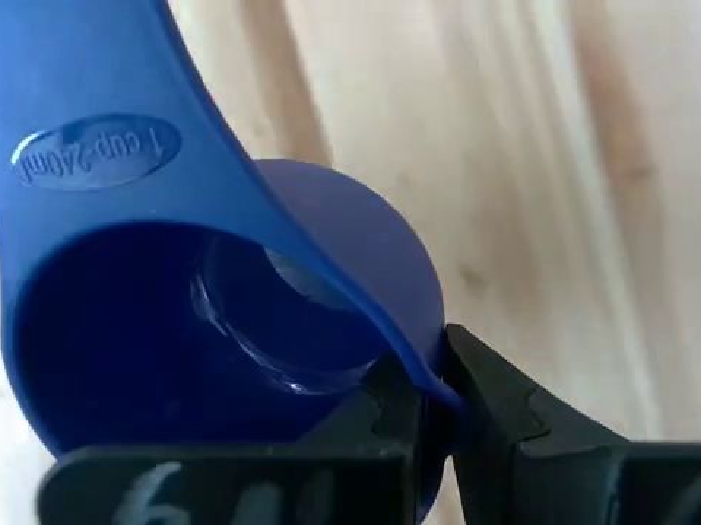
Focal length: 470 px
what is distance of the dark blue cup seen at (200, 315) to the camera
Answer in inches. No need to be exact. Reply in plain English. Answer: The range from the camera to the dark blue cup seen at (200, 315) is 5 in.
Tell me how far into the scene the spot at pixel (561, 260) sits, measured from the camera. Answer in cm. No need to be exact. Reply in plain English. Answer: The camera sees the spot at pixel (561, 260) at a depth of 16 cm.
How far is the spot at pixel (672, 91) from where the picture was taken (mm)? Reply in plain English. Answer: The z-distance from the camera to the spot at pixel (672, 91) is 142 mm.
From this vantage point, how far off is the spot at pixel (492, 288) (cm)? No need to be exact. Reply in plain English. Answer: The distance from the camera to the spot at pixel (492, 288) is 17 cm.
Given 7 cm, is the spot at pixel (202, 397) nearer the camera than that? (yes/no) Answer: no
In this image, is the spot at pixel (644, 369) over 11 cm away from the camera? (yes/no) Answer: yes
